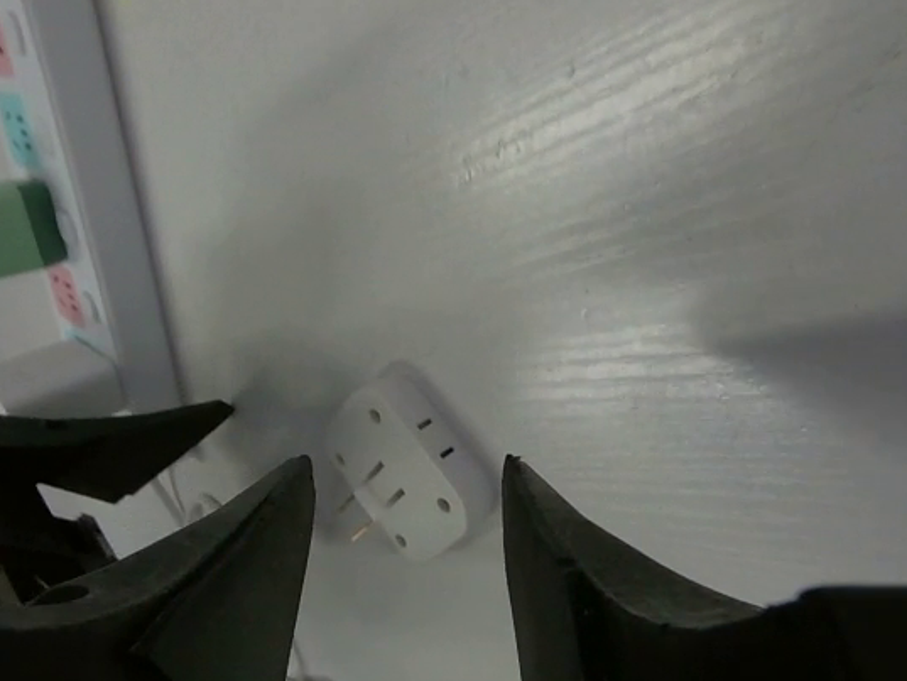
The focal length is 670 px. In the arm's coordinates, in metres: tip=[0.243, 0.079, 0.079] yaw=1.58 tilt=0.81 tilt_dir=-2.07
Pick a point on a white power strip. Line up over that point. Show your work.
White power strip: at (41, 58)
Where the gripper would land: (570, 367)
Gap right in the image ≈ -0.242 m
Gap up in the image ≈ 0.075 m
Image right, in the arm's axes = (cos(yaw), sin(yaw)) = (cos(1.58), sin(1.58)) = (-0.009, 1.000)
Image up, in the arm's axes = (-sin(yaw), cos(yaw)) = (-1.000, -0.009)
Move = gap right × image right + gap up × image up = -0.242 × (-0.009, 1.000) + 0.075 × (-1.000, -0.009) = (-0.073, -0.243) m
Goal = tip + move = (0.243, 0.079) + (-0.073, -0.243) = (0.170, -0.164) m
Distance to move = √((-0.073)² + (-0.243)²) = 0.254 m
Lined up before moving (within 0.02 m)? 0.254 ≥ 0.02, so no
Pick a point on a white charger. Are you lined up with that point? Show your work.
White charger: at (421, 485)
Where the gripper would land: (570, 367)
Gap right in the image ≈ -0.048 m
Gap up in the image ≈ -0.060 m
Image right, in the arm's axes = (cos(yaw), sin(yaw)) = (cos(1.58), sin(1.58)) = (-0.009, 1.000)
Image up, in the arm's axes = (-sin(yaw), cos(yaw)) = (-1.000, -0.009)
Move = gap right × image right + gap up × image up = -0.048 × (-0.009, 1.000) + (-0.060) × (-1.000, -0.009) = (0.060, -0.047) m
Goal = tip + move = (0.243, 0.079) + (0.060, -0.047) = (0.303, 0.032) m
Distance to move = √(0.060² + (-0.047)²) = 0.076 m
Lined up (within 0.02 m)? 0.076 ≥ 0.02, so no
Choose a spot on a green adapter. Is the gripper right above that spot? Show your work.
Green adapter: at (0, 227)
Where the gripper would land: (570, 367)
Gap right in the image ≈ -0.269 m
Gap up in the image ≈ 0.004 m
Image right, in the arm's axes = (cos(yaw), sin(yaw)) = (cos(1.58), sin(1.58)) = (-0.009, 1.000)
Image up, in the arm's axes = (-sin(yaw), cos(yaw)) = (-1.000, -0.009)
Move = gap right × image right + gap up × image up = -0.269 × (-0.009, 1.000) + 0.004 × (-1.000, -0.009) = (-0.002, -0.269) m
Goal = tip + move = (0.243, 0.079) + (-0.002, -0.269) = (0.241, -0.190) m
Distance to move = √((-0.002)² + (-0.269)²) = 0.269 m
Lined up (within 0.02 m)? 0.269 ≥ 0.02, so no
